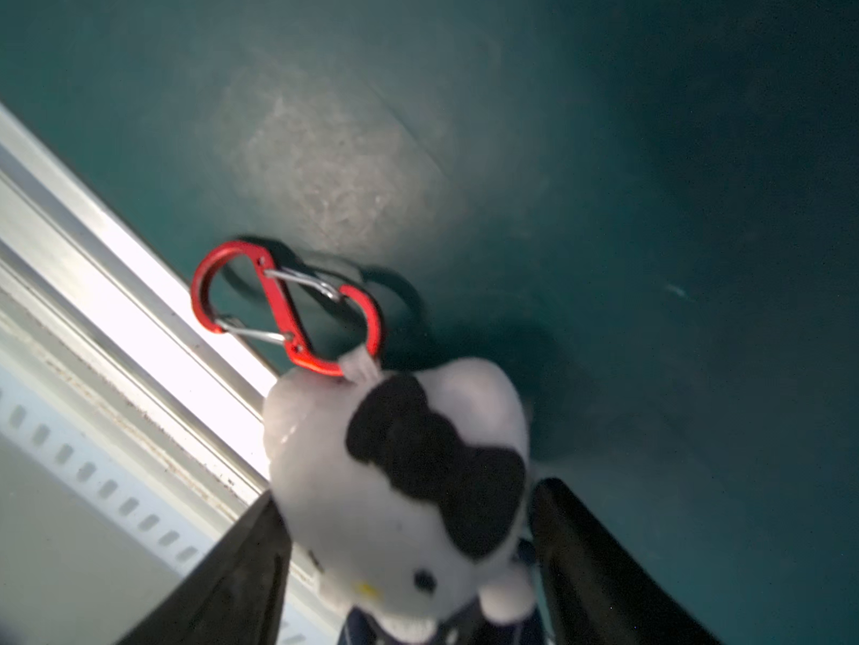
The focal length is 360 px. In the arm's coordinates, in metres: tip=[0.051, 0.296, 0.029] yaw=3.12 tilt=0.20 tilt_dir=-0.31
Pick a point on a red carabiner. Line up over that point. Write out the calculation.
Red carabiner: at (275, 276)
Going straight down, the gripper lands at: (405, 507)
Gap right in the picture ≈ -0.037 m
Gap up in the picture ≈ 0.053 m
Picture right, in the arm's axes = (cos(yaw), sin(yaw)) = (cos(3.12), sin(3.12)) = (-1.000, 0.022)
Picture up, in the arm's axes = (-sin(yaw), cos(yaw)) = (-0.022, -1.000)
Move = gap right × picture right + gap up × picture up = -0.037 × (-1.000, 0.022) + 0.053 × (-0.022, -1.000) = (0.036, -0.054) m
New position = tip + move = (0.051, 0.296) + (0.036, -0.054) = (0.087, 0.242) m
Distance to move = √(0.036² + (-0.054)²) = 0.065 m
Lined up already (within 0.02 m)? 0.065 ≥ 0.02, so no
